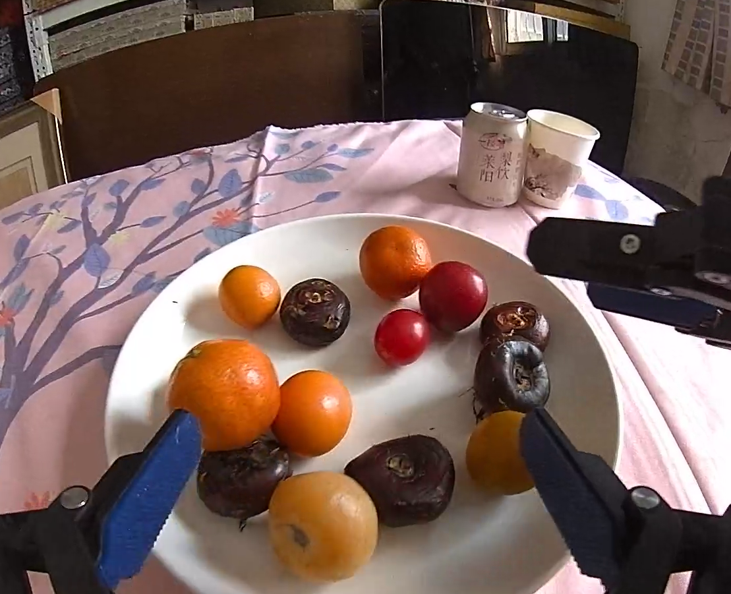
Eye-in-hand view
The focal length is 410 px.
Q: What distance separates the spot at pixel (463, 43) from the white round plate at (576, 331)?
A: about 994 mm
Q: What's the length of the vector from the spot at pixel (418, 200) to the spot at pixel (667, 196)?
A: about 1255 mm
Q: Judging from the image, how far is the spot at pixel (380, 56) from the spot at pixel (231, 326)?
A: about 920 mm
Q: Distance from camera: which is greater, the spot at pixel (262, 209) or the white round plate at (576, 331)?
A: the spot at pixel (262, 209)
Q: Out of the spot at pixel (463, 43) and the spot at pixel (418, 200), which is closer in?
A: the spot at pixel (418, 200)
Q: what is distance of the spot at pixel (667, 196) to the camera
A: about 1089 mm
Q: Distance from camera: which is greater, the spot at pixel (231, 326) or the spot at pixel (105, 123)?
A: the spot at pixel (105, 123)
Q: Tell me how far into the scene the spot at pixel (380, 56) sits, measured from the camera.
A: about 899 mm
